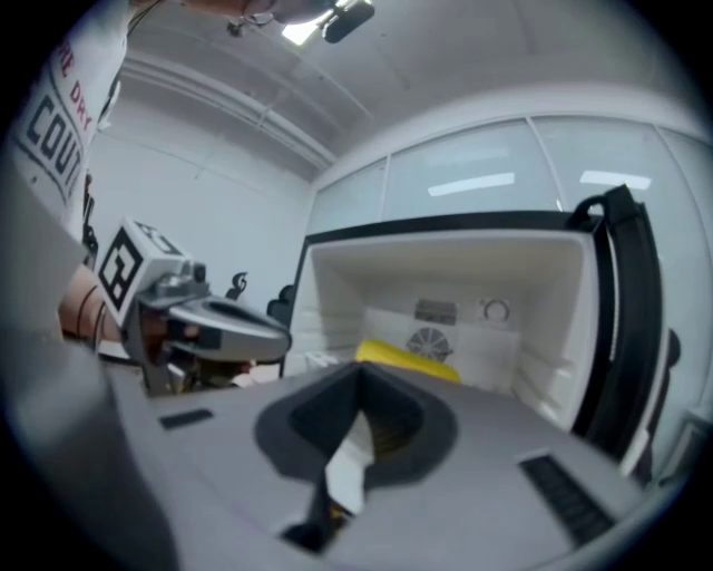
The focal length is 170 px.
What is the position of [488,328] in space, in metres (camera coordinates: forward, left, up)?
(0.255, -0.236, -0.086)

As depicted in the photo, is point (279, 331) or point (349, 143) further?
point (349, 143)

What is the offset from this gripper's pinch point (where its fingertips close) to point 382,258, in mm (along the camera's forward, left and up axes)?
(143, -43, 88)

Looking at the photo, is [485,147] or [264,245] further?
[264,245]

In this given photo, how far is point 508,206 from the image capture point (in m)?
0.598

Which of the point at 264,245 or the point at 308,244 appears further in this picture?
the point at 264,245

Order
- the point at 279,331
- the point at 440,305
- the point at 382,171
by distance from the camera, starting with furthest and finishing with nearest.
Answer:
the point at 382,171 → the point at 440,305 → the point at 279,331

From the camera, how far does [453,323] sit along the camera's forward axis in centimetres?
29.6

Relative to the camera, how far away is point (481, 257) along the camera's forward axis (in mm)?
162

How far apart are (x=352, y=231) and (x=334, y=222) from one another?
4.449 ft

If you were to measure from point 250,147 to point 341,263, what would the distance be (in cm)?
222.0

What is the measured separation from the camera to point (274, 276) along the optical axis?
5.615ft

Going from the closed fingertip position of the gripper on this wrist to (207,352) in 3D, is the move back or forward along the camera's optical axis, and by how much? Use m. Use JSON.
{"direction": "back", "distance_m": 0.024}

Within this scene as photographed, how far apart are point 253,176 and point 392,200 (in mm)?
1570

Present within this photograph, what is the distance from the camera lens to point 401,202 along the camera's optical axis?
102.6 centimetres

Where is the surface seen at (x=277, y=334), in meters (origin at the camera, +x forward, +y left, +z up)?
(0.118, 0.061, -0.040)

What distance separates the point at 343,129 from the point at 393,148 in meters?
1.229

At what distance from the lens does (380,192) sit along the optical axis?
1.180 metres

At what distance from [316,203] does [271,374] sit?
5.766ft

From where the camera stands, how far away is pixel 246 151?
4.602 feet

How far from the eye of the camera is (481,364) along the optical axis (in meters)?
0.247

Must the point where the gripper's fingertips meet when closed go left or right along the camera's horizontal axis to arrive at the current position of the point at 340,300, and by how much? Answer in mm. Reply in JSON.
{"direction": "left", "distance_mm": 31}

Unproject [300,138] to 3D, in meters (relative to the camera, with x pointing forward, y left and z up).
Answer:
(1.442, 0.630, 1.538)

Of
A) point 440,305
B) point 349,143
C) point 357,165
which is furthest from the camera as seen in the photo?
point 349,143

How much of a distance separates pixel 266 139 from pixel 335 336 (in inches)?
96.81

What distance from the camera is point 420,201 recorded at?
93.3 centimetres

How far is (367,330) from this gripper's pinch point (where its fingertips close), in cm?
30.8
